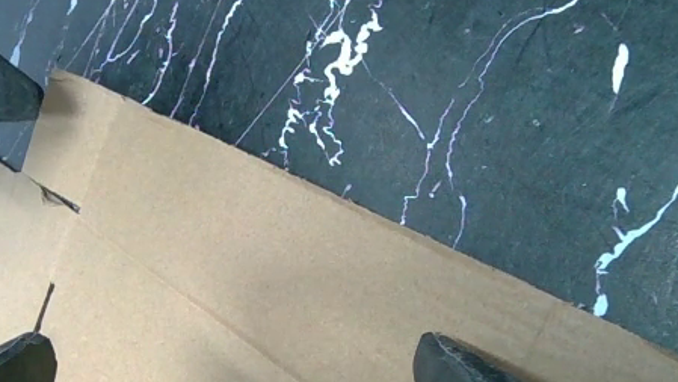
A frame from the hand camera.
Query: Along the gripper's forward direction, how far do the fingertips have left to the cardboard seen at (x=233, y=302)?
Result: About 37 millimeters.
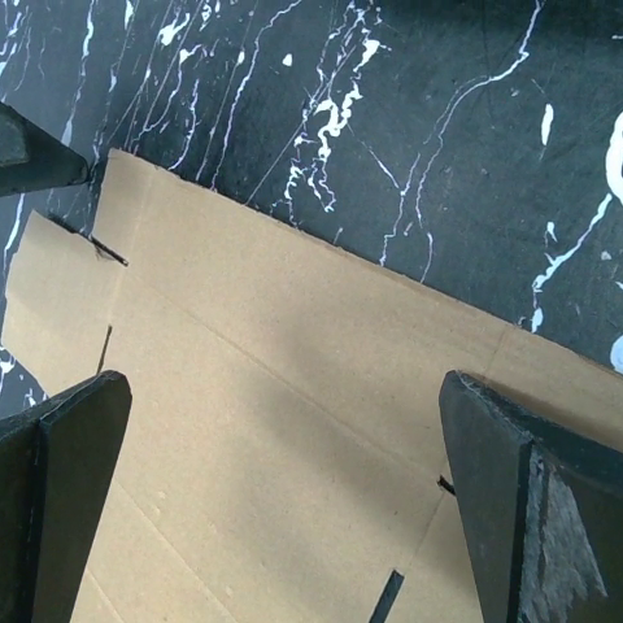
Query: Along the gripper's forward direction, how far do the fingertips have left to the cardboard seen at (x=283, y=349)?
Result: About 36 millimeters.
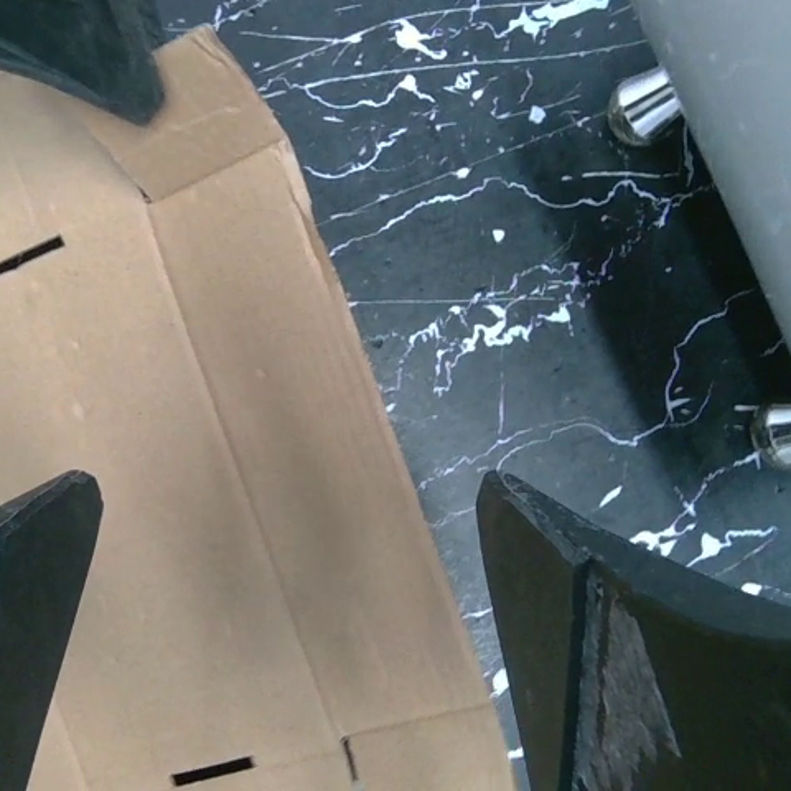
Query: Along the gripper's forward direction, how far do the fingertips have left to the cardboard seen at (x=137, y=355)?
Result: About 71 millimeters.
